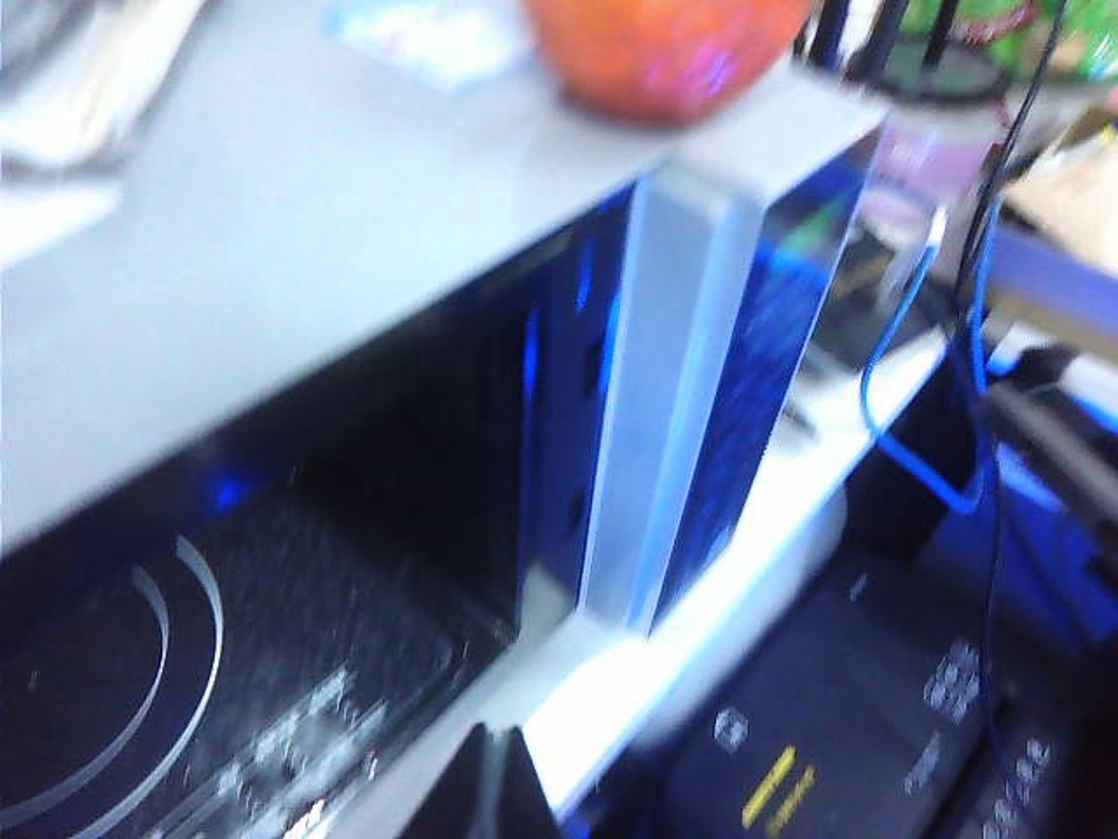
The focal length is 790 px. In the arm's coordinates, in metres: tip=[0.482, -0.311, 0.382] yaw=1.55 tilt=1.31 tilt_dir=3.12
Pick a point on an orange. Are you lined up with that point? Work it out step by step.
Orange: at (661, 49)
Going straight down, the gripper lands at: (499, 769)
Gap right in the image ≈ 0.027 m
Gap up in the image ≈ 0.150 m
Image right, in the arm's axes = (cos(yaw), sin(yaw)) = (cos(1.55), sin(1.55)) = (0.021, 1.000)
Image up, in the arm's axes = (-sin(yaw), cos(yaw)) = (-1.000, 0.021)
Move = gap right × image right + gap up × image up = 0.027 × (0.021, 1.000) + 0.150 × (-1.000, 0.021) = (-0.149, 0.030) m
New position = tip + move = (0.482, -0.311) + (-0.149, 0.030) = (0.333, -0.281) m
Distance to move = √((-0.149)² + 0.030²) = 0.152 m
Lined up (within 0.02 m)? 0.152 ≥ 0.02, so no
